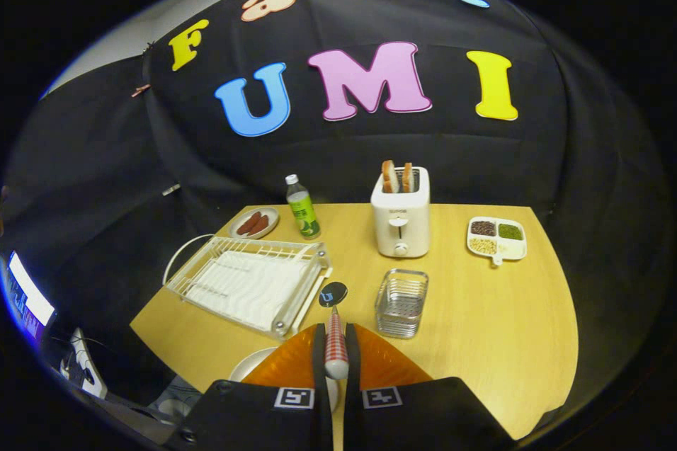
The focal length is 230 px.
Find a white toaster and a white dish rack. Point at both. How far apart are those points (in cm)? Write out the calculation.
White toaster: at (400, 207), depth ≈ 43.0 cm
White dish rack: at (249, 280), depth ≈ 55.1 cm
Gap in the image plane ≈ 39.5 cm
Depth gap = 55.1 − 43.0 = 12.1 cm
Total distance = √(gap in the image plane² + depth gap²) = √(39.5² + 12.1²) = 41.3 cm
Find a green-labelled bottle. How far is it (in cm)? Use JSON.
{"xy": [296, 195], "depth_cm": 58.1}
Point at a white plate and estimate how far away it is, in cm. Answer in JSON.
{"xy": [268, 210], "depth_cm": 84.1}
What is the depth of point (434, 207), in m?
0.653
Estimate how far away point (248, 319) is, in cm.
44.2
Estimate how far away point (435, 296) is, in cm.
39.9
